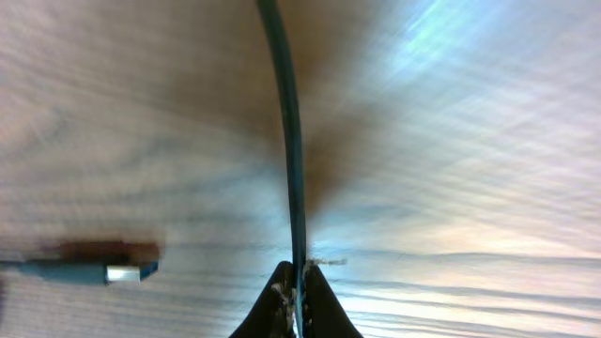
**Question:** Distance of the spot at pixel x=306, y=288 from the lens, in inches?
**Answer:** Roughly 2.9 in from the viewpoint.

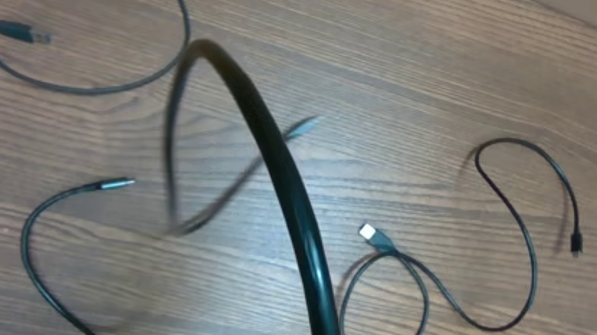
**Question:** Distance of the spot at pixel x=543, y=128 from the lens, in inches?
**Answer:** Roughly 21.7 in from the viewpoint.

